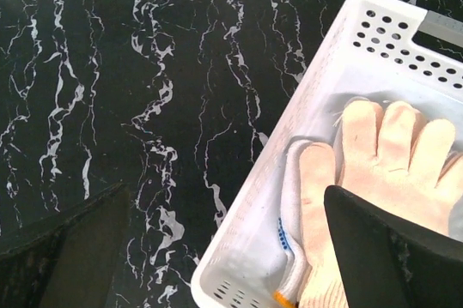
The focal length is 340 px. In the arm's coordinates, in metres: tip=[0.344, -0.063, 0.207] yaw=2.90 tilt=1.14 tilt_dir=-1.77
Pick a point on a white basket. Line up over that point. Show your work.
White basket: pixel (380, 66)
Where the gripper would land: (243, 218)
Offset right in the image ≈ 0.143 m
Offset up in the image ≈ 0.159 m
Image right, in the arm's axes = (cos(yaw), sin(yaw)) = (cos(2.90), sin(2.90)) = (-0.971, 0.239)
Image up, in the arm's axes = (-sin(yaw), cos(yaw)) = (-0.239, -0.971)
Move = offset right × image right + offset up × image up = 0.143 × (-0.971, 0.239) + 0.159 × (-0.239, -0.971) = (-0.177, -0.120) m
New position = tip + move = (0.344, -0.063) + (-0.177, -0.120) = (0.167, -0.183) m
Distance to move = √((-0.177)² + (-0.120)²) = 0.214 m
Lined up before moving (within 0.02 m)? 0.214 ≥ 0.02, so no
